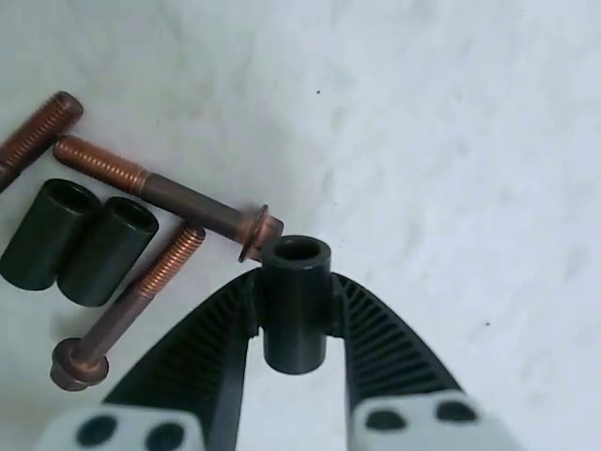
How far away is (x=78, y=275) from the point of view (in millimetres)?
133

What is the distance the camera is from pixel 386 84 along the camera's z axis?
134 millimetres

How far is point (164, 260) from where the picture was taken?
0.464ft

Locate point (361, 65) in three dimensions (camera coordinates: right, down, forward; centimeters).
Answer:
(1.6, -5.0, 13.2)

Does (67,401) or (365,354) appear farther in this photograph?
(67,401)

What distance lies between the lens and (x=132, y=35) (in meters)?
0.127

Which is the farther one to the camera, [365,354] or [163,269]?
[163,269]

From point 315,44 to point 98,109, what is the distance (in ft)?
0.232

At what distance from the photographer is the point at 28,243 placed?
5.06 inches

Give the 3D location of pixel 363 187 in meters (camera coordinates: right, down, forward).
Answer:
(0.018, -0.013, 0.144)

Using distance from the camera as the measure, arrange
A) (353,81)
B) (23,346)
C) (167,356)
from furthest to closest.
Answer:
(23,346) > (353,81) > (167,356)

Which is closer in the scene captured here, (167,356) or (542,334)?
(167,356)

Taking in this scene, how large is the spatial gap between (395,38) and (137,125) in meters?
0.085

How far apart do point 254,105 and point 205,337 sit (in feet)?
0.240

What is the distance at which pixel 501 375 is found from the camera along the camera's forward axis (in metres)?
0.170

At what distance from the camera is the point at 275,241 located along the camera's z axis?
12.4 centimetres

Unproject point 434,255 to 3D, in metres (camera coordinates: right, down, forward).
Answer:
(0.044, 0.011, 0.153)

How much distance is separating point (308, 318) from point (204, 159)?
0.062 meters

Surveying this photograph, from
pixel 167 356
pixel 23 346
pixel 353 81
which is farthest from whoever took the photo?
pixel 23 346

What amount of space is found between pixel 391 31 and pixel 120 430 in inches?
4.87

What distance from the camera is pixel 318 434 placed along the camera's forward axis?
0.576ft

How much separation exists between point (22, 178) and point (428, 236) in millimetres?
138

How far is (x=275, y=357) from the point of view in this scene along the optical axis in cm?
12.4
